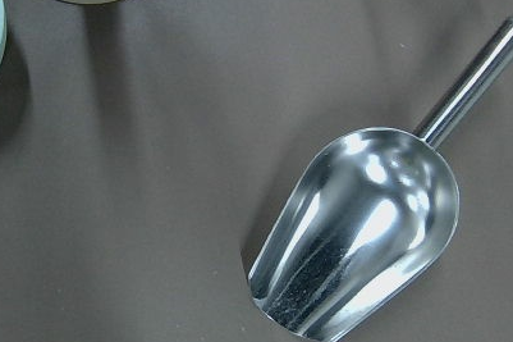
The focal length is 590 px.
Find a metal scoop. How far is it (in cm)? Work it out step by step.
Pixel: (367, 219)
Edge pixels: (362, 129), (454, 232)
Apparent size = √((454 − 362)² + (232 − 129)²) = 138 px
Physical size ≈ 8.5 cm
Distance from the camera = focal length × physical size ÷ apparent size = 590 × 8.5 ÷ 138 = 36.3 cm
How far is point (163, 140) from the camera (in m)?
0.406
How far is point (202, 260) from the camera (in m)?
0.401
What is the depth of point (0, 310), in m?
0.397
